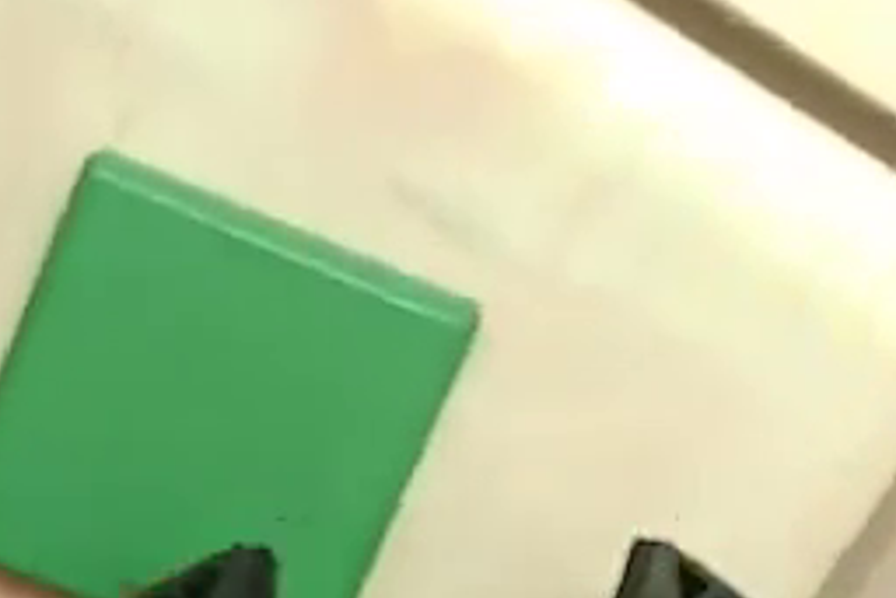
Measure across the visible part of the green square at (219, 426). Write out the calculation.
Physical size: about 3.5 cm
Opposite edges: (12, 342), (401, 501)
Size in pixels = sqrt((401 - 12)^2 + (501 - 342)^2) = 420 px
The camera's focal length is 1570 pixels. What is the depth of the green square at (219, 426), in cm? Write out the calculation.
Distance from the camera = focal length * physical size / size in pixels = 1570 * 3.5 / 420 = 13.1 cm
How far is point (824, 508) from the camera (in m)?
0.140
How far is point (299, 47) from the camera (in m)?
0.134
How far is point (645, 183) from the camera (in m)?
0.135
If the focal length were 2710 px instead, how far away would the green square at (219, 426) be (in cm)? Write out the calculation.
Distance from the camera = focal length * physical size / size in pixels = 2710 * 3.5 / 420 = 22.6 cm
